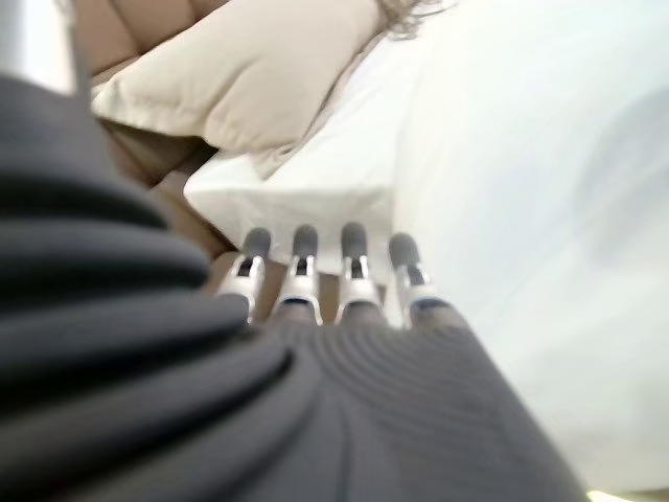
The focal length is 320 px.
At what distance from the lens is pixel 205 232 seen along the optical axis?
0.583m

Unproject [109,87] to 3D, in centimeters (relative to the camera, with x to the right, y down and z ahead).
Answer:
(-31.8, -22.9, 52.8)

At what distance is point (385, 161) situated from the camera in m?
0.391

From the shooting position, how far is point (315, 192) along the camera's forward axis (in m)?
0.424

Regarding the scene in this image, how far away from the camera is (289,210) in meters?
0.467

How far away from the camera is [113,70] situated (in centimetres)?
68.4

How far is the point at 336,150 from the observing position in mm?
436

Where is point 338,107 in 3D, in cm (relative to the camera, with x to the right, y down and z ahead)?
(4.1, -18.9, 49.5)

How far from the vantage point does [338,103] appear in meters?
0.503

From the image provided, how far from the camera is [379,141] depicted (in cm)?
41.2

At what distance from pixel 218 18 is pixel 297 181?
11.76 inches

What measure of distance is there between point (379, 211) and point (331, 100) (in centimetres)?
22.2
